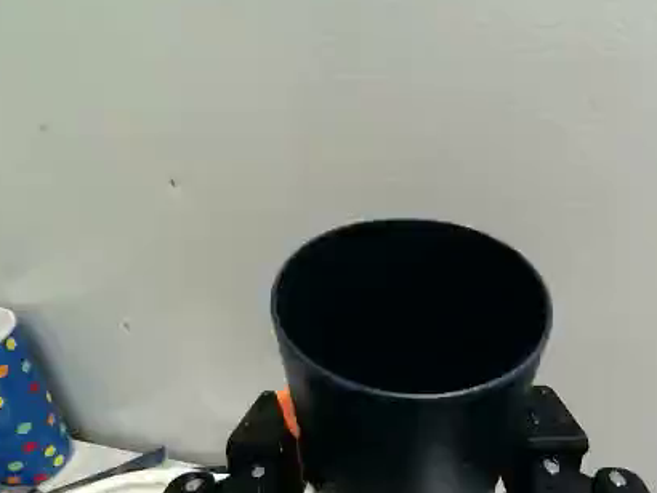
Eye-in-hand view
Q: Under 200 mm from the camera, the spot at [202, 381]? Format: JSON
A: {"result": false}
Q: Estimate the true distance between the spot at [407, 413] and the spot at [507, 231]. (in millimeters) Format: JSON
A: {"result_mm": 143}
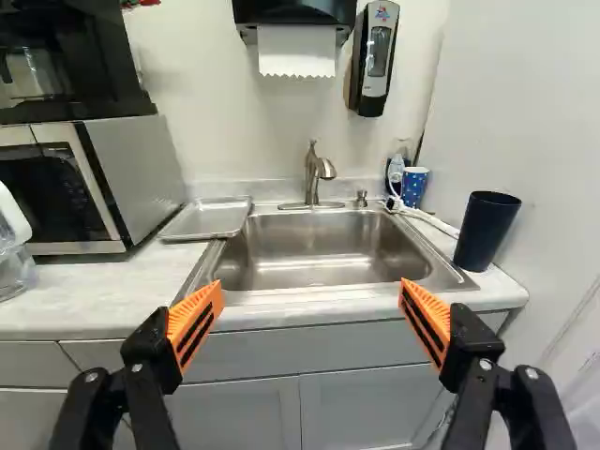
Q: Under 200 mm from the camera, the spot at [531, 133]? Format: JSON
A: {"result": false}
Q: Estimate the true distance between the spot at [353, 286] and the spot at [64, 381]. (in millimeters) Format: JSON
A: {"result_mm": 657}
